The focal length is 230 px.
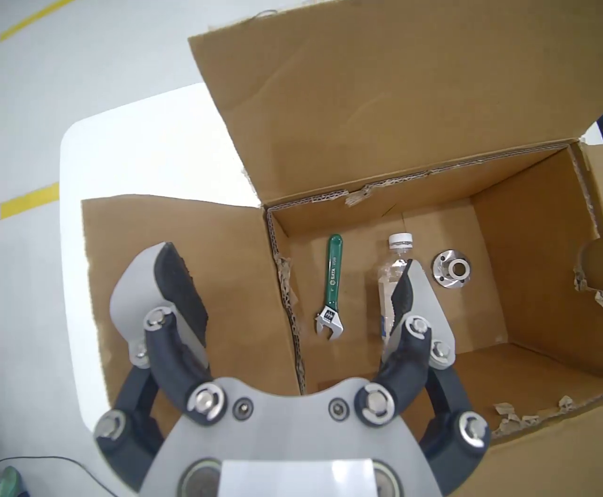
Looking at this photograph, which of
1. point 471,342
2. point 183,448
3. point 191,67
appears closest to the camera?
point 183,448

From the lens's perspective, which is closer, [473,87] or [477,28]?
[477,28]

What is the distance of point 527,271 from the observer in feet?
0.866

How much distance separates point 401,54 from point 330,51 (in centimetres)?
3.7

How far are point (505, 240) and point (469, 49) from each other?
0.934 ft

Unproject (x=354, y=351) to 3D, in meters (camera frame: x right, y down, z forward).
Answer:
(0.090, 0.148, 0.327)

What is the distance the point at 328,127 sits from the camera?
5.35 inches

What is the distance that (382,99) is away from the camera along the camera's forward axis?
0.125 metres

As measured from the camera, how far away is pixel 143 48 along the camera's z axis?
110.5 centimetres

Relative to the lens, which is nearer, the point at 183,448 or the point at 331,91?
the point at 183,448

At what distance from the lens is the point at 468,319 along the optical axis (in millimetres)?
320

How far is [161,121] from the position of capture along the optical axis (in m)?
0.392

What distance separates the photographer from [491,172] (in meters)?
0.232

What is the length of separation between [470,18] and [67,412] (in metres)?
1.722

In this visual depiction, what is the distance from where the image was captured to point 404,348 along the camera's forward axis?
2.93 inches

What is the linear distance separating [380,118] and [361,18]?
0.059 meters

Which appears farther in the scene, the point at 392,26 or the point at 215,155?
the point at 215,155

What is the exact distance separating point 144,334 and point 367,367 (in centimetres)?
32.8

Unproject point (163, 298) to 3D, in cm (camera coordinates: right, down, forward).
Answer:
(-4.8, 1.7, 8.1)

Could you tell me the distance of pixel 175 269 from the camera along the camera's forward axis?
3.94 inches

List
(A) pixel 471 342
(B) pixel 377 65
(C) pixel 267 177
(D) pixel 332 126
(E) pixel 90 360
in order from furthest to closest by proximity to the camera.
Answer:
(E) pixel 90 360 > (A) pixel 471 342 > (C) pixel 267 177 > (D) pixel 332 126 > (B) pixel 377 65

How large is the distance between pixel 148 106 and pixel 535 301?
2.208 feet

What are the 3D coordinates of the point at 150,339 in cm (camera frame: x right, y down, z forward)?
(-4.6, 2.9, 7.1)
